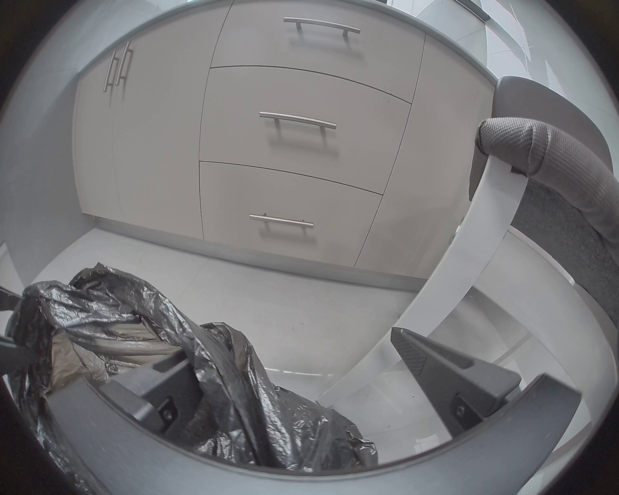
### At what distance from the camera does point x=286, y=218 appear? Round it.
I'd estimate 41cm.

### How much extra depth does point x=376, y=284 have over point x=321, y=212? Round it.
20cm.

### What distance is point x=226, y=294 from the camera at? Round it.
It's roughly 44cm from the lens.

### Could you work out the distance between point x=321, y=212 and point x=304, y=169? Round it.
Just about 11cm.

